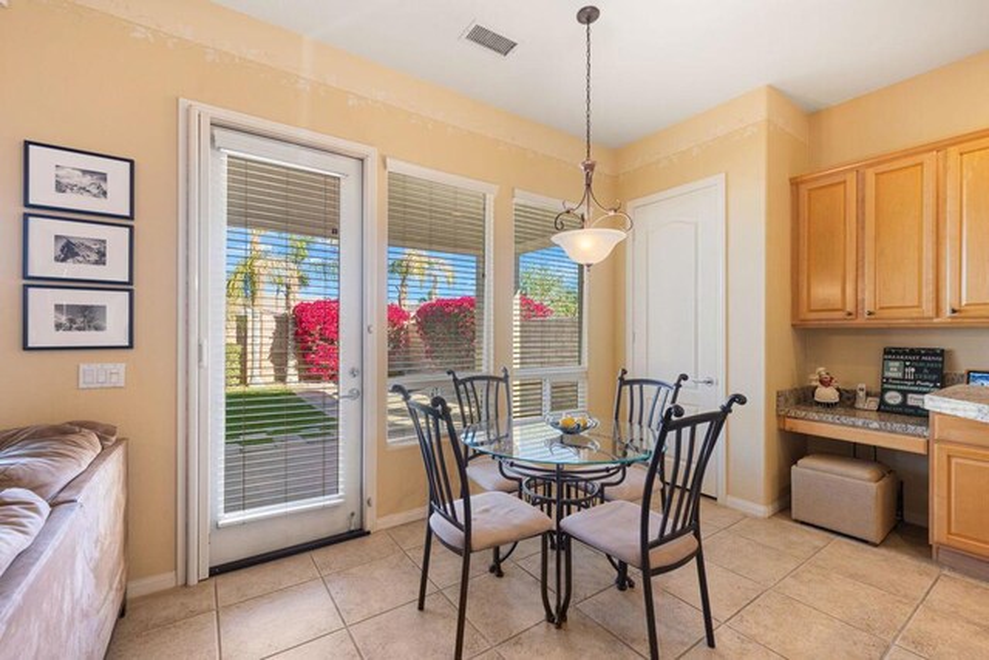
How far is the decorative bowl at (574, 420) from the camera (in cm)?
240.6
